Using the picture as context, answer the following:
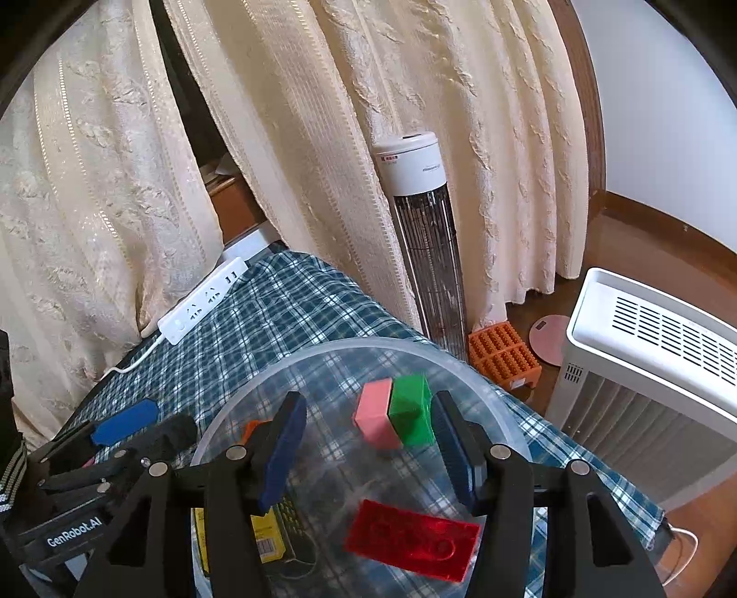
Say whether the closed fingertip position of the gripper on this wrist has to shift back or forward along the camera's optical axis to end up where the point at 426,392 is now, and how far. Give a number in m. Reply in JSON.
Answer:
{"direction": "forward", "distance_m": 0.038}

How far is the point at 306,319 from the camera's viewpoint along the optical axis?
12.00 inches

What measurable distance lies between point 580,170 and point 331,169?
3.352 feet

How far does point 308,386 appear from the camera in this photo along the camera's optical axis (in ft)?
0.738

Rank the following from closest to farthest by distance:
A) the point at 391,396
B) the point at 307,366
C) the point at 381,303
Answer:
1. the point at 391,396
2. the point at 307,366
3. the point at 381,303

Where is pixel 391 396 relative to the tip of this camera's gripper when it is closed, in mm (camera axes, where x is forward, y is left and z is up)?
(36, -11, -7)

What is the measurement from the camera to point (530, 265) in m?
1.011

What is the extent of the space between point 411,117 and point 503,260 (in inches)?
20.80

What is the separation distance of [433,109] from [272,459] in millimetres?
733

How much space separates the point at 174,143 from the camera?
0.273 meters

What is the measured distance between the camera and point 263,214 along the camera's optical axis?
50.3 centimetres

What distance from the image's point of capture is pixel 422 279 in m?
0.596

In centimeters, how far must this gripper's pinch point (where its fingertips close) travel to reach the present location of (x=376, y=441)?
5.4

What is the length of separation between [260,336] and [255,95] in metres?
0.415

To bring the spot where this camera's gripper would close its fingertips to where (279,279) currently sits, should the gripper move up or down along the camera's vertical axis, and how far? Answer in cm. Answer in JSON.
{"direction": "up", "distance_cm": 10.1}

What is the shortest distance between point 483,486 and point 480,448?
0.52 inches

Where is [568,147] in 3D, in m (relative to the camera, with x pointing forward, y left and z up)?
(0.705, -0.734, 0.653)

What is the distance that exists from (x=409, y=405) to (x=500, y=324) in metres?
0.929

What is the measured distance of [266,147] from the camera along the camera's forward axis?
0.411m

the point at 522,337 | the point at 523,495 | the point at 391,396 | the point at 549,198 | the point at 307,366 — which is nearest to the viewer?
the point at 523,495

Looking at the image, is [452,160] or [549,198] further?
[549,198]

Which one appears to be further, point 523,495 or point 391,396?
point 391,396

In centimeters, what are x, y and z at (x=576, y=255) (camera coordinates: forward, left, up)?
(100.5, -92.7, 30.9)

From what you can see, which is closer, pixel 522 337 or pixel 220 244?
pixel 220 244

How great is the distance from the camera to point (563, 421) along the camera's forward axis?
0.449 m

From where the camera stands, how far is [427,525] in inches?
4.37

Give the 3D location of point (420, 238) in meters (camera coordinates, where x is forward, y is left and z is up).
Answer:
(0.532, -0.097, 0.166)
